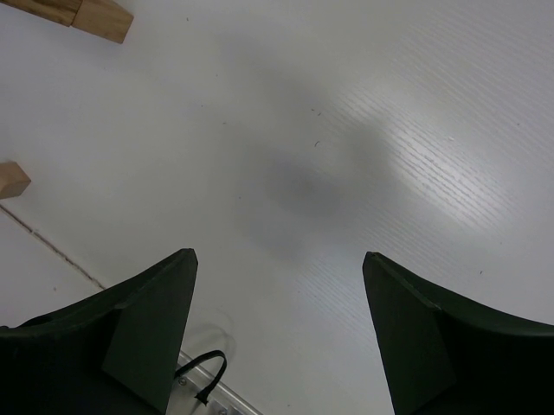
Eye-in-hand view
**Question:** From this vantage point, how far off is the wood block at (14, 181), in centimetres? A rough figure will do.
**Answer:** about 38cm

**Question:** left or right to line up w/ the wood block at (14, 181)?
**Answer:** left

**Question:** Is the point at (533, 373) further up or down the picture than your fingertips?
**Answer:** down

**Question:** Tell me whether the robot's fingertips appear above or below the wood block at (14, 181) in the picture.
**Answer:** below

